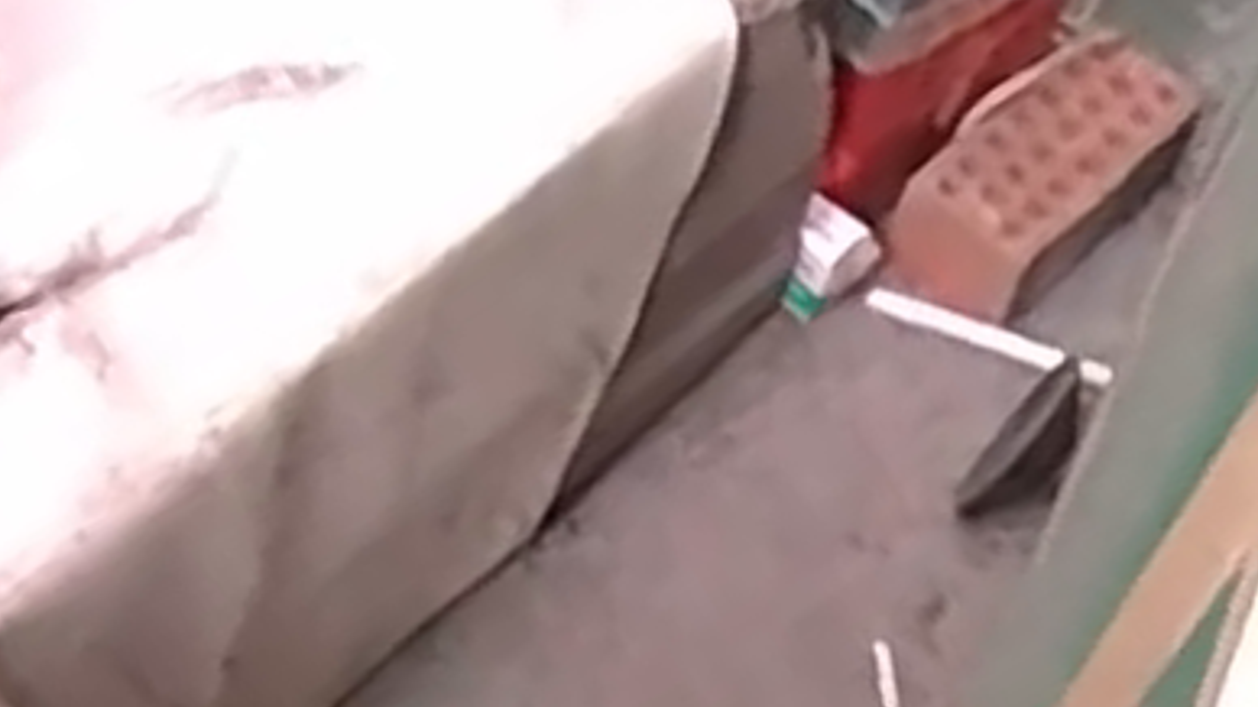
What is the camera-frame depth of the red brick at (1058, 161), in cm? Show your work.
Edge pixels: (913, 296), (1154, 55)
Actual span parallel to the image plane ≈ 25.2 cm
Span in pixels = √((1154 − 913)² + (296 − 55)²) = 341 px
Focal length ≈ 2090 px
Depth = focal length × actual span ÷ span in pixels = 2090 × 25.2 ÷ 341 = 154.5 cm
